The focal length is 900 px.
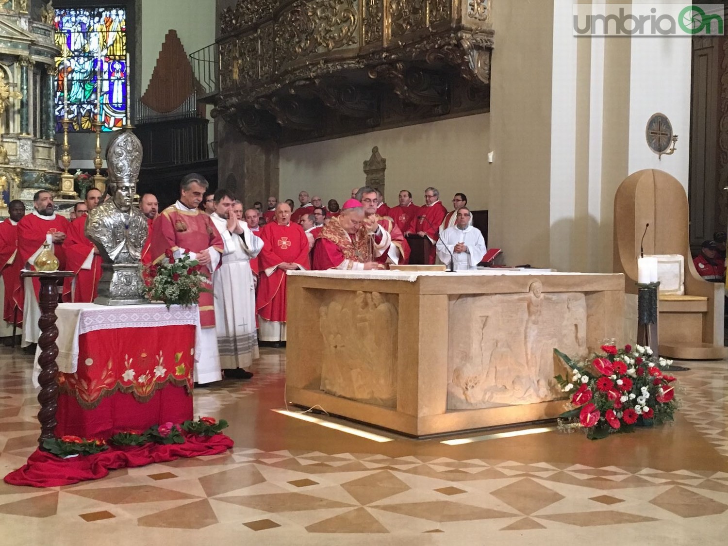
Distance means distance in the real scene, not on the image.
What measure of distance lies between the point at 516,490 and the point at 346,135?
480 inches

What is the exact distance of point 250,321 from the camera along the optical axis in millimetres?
8445

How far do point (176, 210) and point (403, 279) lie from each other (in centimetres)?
257

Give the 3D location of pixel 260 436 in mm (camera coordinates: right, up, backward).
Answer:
(-651, -1024, -5629)

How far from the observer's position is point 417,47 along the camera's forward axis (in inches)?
468

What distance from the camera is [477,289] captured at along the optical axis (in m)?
5.74

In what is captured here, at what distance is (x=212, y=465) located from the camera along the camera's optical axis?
15.9 ft

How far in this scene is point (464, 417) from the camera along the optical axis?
5734 millimetres

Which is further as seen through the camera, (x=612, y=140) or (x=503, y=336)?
(x=612, y=140)

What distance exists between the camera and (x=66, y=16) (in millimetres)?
21812

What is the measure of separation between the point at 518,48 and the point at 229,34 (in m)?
6.82

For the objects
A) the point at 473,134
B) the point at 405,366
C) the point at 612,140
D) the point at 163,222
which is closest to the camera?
the point at 405,366

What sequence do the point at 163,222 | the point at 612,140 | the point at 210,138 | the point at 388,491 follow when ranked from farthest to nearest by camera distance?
the point at 210,138, the point at 612,140, the point at 163,222, the point at 388,491

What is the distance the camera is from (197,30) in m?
21.4

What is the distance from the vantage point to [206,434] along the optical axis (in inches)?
210

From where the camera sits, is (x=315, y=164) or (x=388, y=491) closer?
(x=388, y=491)

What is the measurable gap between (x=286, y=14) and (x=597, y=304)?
31.2 ft

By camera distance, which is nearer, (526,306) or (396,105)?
(526,306)

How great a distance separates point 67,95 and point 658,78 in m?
15.1

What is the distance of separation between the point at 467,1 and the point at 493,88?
121 cm

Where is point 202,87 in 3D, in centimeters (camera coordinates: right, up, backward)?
(-373, 430, -2073)

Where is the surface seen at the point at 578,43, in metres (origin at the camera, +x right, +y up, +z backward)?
(2.69, 2.87, -11.23)

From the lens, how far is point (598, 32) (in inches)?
439
